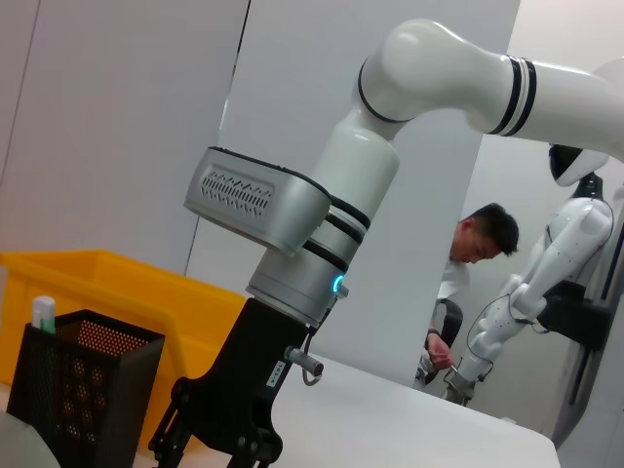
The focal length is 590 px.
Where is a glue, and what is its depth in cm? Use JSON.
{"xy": [43, 314], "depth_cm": 39.8}
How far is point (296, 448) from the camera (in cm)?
56.7
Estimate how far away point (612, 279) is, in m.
1.972
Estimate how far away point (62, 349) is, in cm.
38.9
